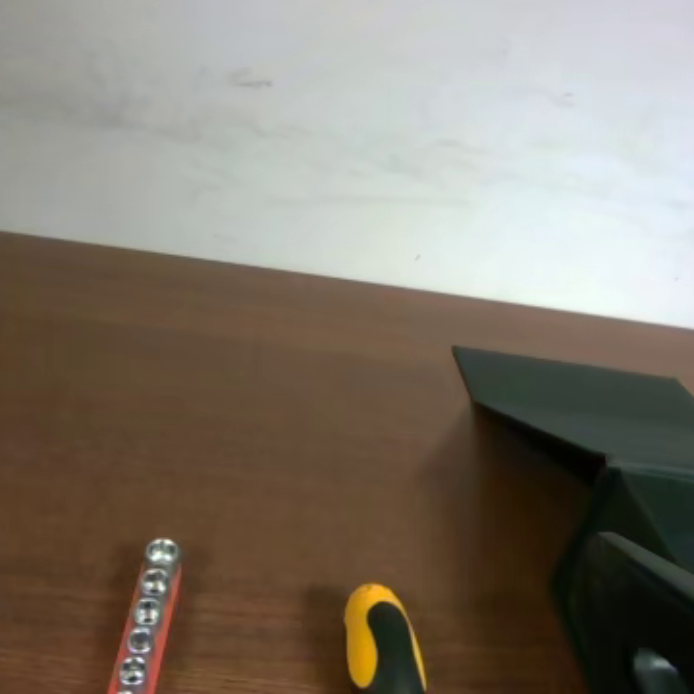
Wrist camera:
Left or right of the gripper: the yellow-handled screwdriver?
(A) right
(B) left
A
